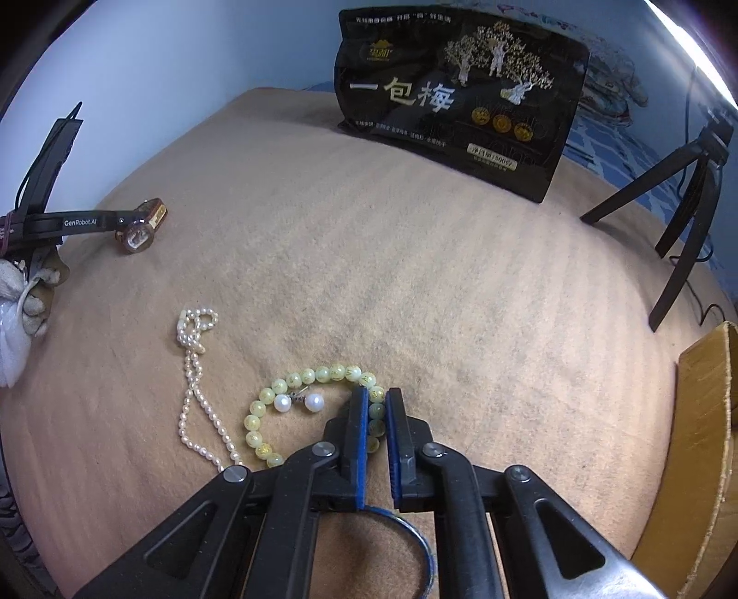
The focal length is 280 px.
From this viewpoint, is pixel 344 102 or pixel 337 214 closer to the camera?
pixel 337 214

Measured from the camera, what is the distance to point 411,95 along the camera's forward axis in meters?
0.208

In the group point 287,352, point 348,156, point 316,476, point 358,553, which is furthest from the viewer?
point 348,156

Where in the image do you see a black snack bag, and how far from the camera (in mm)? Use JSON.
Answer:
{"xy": [461, 97], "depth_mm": 184}

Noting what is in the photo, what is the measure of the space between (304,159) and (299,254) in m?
0.132

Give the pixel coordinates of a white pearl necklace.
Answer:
(196,391)

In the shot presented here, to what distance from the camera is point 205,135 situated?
30.3cm

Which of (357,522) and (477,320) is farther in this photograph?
(477,320)

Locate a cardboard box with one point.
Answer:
(691, 451)

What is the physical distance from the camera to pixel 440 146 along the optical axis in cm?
22.6

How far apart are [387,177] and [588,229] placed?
0.192 m

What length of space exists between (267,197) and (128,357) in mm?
164

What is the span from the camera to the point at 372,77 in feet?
0.682

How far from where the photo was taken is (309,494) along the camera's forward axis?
0.061 meters

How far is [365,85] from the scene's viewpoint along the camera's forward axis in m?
0.217

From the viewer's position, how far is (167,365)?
135mm

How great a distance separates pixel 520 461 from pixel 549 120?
9.68 inches

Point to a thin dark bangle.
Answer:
(418, 539)

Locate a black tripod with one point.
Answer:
[682,212]

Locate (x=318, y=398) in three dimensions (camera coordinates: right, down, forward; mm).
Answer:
(-24, 36, 125)

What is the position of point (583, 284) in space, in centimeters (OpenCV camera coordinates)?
(15.3, -2.5, 16.2)

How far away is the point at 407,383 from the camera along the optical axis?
13.1 cm
